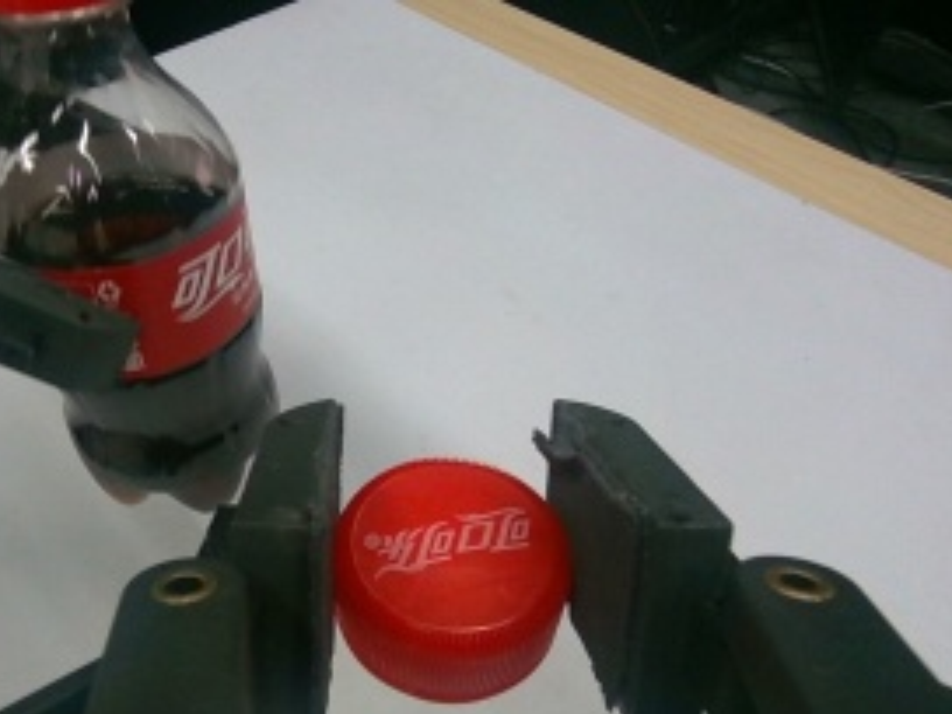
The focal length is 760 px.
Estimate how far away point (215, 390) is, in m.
0.20
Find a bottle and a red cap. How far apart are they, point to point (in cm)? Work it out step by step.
Bottle: pixel (106, 183), depth ≈ 15.5 cm
Red cap: pixel (453, 544), depth ≈ 9.0 cm
Gap in the image plane ≈ 9.0 cm
Depth gap = 15.5 − 9.0 = 6.5 cm
Straight-line distance = √(gap in the image plane² + depth gap²) = √(9.0² + 6.5²) = 11.1 cm
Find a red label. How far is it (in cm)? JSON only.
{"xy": [190, 288], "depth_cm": 17.2}
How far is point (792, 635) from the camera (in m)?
0.06
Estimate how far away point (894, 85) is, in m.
1.66
